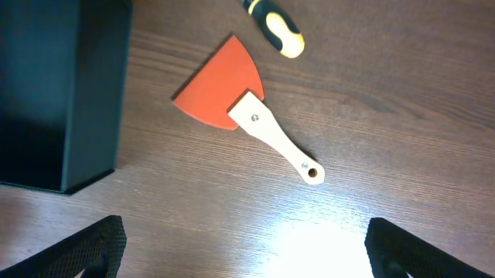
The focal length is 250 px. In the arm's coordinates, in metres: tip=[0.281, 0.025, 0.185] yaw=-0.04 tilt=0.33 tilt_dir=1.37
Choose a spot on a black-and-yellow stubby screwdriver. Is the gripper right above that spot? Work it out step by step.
Black-and-yellow stubby screwdriver: at (281, 31)
Spot straight below the gripper: (236, 150)
Gap right in the image ≈ 0.043 m
Gap up in the image ≈ 0.124 m
Image right, in the arm's axes = (cos(yaw), sin(yaw)) = (cos(-0.04), sin(-0.04)) = (0.999, -0.040)
Image up, in the arm's axes = (-sin(yaw), cos(yaw)) = (0.040, 0.999)
Move = gap right × image right + gap up × image up = 0.043 × (0.999, -0.040) + 0.124 × (0.040, 0.999) = (0.048, 0.122) m
Goal = tip + move = (0.281, 0.025) + (0.048, 0.122) = (0.329, 0.147) m
Length of the move = √(0.048² + 0.122²) = 0.131 m
Lined up (within 0.02 m)? 0.131 ≥ 0.02, so no
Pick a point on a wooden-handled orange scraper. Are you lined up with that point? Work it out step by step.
Wooden-handled orange scraper: at (220, 97)
Spot straight below the gripper: (236, 150)
Gap right in the image ≈ -0.017 m
Gap up in the image ≈ 0.059 m
Image right, in the arm's axes = (cos(yaw), sin(yaw)) = (cos(-0.04), sin(-0.04)) = (0.999, -0.040)
Image up, in the arm's axes = (-sin(yaw), cos(yaw)) = (0.040, 0.999)
Move = gap right × image right + gap up × image up = -0.017 × (0.999, -0.040) + 0.059 × (0.040, 0.999) = (-0.015, 0.060) m
Goal = tip + move = (0.281, 0.025) + (-0.015, 0.060) = (0.266, 0.085) m
Length of the move = √((-0.015)² + 0.060²) = 0.062 m
Lined up (within 0.02 m)? 0.062 ≥ 0.02, so no
